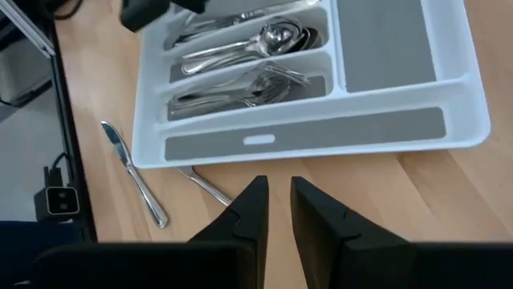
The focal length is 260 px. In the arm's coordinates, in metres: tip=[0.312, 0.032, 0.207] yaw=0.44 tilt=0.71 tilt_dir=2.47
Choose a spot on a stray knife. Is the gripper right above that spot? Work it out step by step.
Stray knife: pixel (157, 212)
Spot straight below the gripper: (330, 206)
Error right in the picture ≈ -0.234 m
Error up in the picture ≈ -0.007 m
Picture right, in the arm's axes = (cos(yaw), sin(yaw)) = (cos(0.44), sin(0.44)) = (0.905, 0.426)
Picture up, in the arm's axes = (-sin(yaw), cos(yaw)) = (-0.426, 0.905)
Move = error right × picture right + error up × picture up = -0.234 × (0.905, 0.426) + (-0.007) × (-0.426, 0.905) = (-0.209, -0.106) m
New position = tip + move = (0.312, 0.032) + (-0.209, -0.106) = (0.103, -0.074) m
Distance to move = √((-0.209)² + (-0.106)²) = 0.234 m
Lined up (within 0.02 m)? 0.234 ≥ 0.02, so no
